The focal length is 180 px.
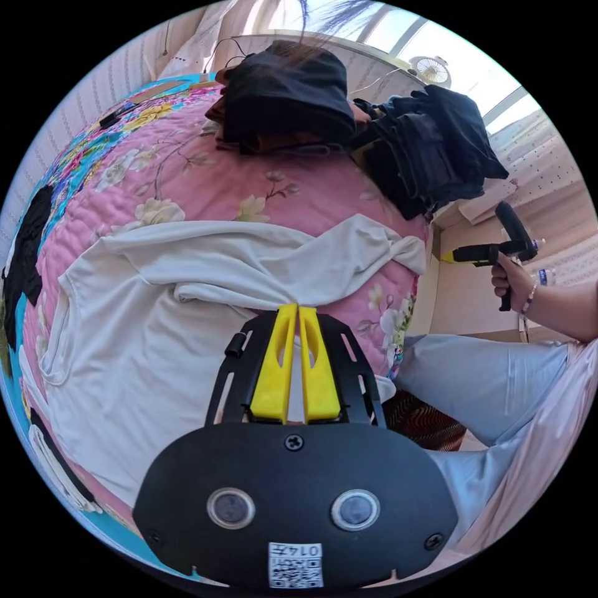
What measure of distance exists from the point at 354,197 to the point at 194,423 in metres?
0.497

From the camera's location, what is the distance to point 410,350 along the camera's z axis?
0.436 m

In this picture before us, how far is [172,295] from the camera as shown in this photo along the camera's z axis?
0.212 m

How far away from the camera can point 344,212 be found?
30.3 cm

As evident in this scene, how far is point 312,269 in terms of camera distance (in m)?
0.261

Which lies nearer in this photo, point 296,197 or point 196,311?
point 196,311

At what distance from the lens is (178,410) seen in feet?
0.629

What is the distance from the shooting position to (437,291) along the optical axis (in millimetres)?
1255

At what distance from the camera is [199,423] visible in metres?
0.196

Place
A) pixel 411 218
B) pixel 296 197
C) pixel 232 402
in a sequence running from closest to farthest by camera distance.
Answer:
pixel 232 402 → pixel 296 197 → pixel 411 218

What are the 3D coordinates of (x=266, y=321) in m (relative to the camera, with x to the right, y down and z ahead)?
(-0.021, 0.009, 0.104)

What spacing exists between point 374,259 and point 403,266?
0.322 feet

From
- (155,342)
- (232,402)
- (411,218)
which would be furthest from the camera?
(411,218)

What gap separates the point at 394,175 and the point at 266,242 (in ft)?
1.172

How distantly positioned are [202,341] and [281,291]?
0.431 feet

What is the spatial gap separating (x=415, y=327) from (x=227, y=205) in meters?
1.365

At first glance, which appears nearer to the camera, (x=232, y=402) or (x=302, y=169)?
(x=232, y=402)

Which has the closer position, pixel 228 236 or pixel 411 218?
pixel 228 236

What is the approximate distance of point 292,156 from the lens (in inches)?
11.63

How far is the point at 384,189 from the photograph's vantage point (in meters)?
0.349

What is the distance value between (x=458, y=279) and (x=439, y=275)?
0.210 meters

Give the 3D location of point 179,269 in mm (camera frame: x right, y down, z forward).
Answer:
(-172, -51, 210)

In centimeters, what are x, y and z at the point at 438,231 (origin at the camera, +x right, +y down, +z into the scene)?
(138.3, -74.7, 135.7)
